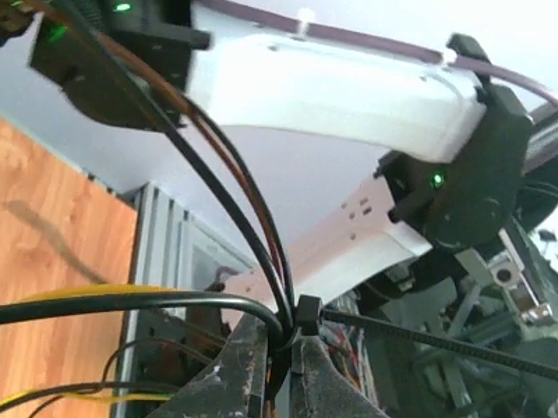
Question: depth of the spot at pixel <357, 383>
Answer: 37.6 inches.

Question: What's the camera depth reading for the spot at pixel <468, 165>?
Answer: 14.1 inches.

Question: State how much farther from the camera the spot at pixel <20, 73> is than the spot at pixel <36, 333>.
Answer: 6.1 inches.

